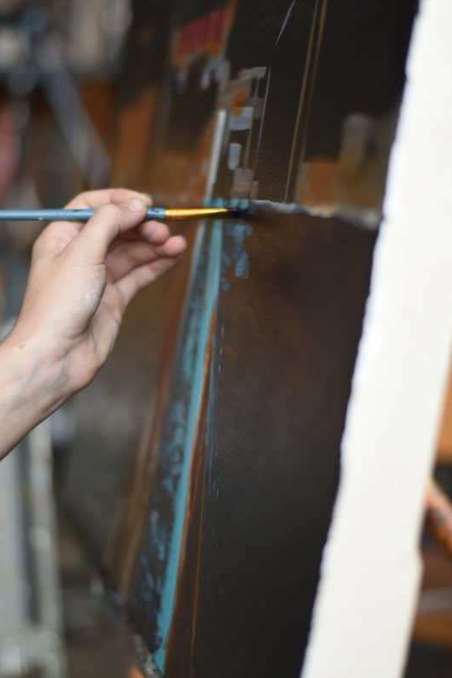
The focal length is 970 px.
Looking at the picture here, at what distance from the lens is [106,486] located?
87 cm

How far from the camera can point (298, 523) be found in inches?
17.7

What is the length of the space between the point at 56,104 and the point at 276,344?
6.82ft

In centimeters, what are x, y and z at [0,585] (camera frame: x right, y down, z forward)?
(-30, 32, 128)

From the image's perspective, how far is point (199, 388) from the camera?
0.61 m

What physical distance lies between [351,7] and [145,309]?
1.36 feet

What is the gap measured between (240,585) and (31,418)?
0.15 metres

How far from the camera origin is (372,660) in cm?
42

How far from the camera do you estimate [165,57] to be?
0.82 metres

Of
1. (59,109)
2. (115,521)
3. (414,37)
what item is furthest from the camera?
(59,109)

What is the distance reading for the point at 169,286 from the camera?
747 mm

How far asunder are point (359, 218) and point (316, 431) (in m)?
0.10

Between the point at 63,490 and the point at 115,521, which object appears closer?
the point at 115,521

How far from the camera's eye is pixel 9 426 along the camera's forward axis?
0.54 metres

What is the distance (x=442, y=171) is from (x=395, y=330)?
0.07m

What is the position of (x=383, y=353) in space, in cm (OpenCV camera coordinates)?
(7, 1, 41)

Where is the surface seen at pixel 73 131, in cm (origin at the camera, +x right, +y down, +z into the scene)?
(-43, -58, 270)

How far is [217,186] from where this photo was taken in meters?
0.61

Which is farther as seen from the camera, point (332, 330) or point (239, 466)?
point (239, 466)

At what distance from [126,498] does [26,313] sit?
0.28m

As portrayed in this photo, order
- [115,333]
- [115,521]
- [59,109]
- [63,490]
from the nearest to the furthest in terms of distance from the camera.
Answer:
[115,333], [115,521], [63,490], [59,109]

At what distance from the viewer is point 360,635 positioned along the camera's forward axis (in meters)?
0.41

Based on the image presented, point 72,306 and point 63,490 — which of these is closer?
point 72,306
